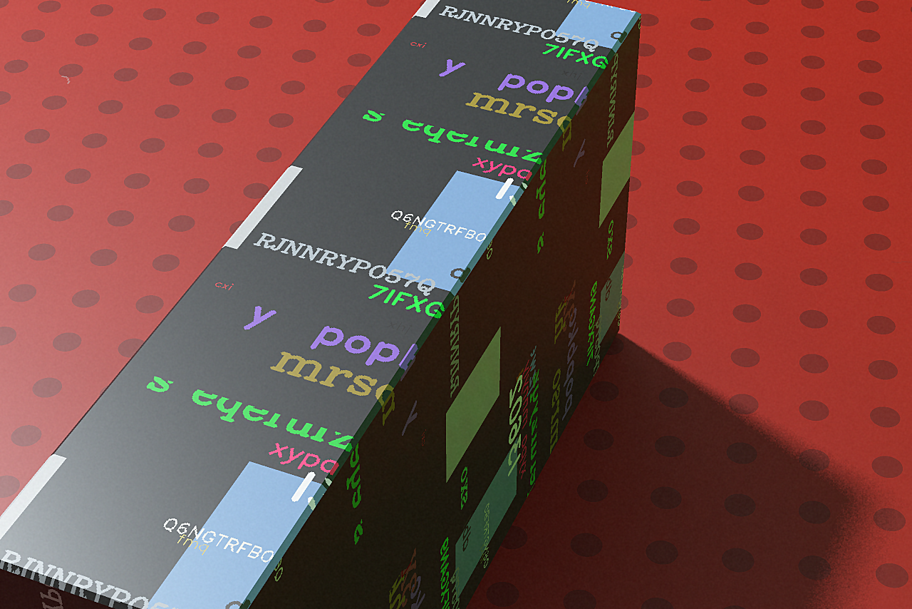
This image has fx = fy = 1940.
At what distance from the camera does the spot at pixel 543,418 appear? approx. 38.5 cm
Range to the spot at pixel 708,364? approx. 42.0 cm
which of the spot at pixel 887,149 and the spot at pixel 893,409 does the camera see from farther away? the spot at pixel 887,149
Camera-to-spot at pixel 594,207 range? approx. 38.0 cm
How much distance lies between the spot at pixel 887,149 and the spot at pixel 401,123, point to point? approx. 17.7 cm
